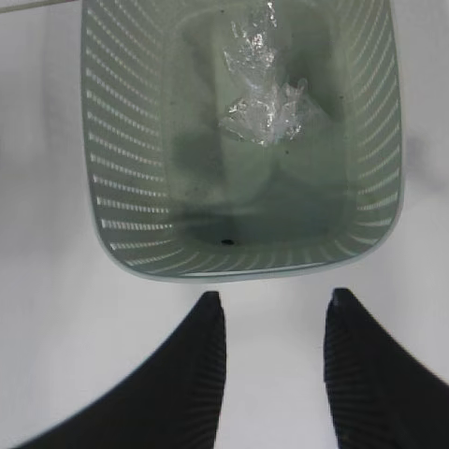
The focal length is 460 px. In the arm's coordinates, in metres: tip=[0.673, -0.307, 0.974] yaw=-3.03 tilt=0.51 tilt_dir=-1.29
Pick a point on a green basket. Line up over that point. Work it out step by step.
Green basket: at (193, 203)
Going straight down, the gripper lands at: (287, 279)
Offset right in the image: about -0.067 m
Offset up in the image: about 0.044 m
Image right, in the arm's axes = (cos(yaw), sin(yaw)) = (cos(-3.03), sin(-3.03)) = (-0.994, -0.111)
Image up, in the arm's axes = (-sin(yaw), cos(yaw)) = (0.111, -0.994)
Move = offset right * image right + offset up * image up = -0.067 * (-0.994, -0.111) + 0.044 * (0.111, -0.994) = (0.071, -0.036) m
Goal = tip + move = (0.673, -0.307) + (0.071, -0.036) = (0.744, -0.343) m
Distance to move = sqrt(0.071^2 + (-0.036)^2) = 0.080 m
Already lined up (within 0.02 m)? 0.080 >= 0.02, so no
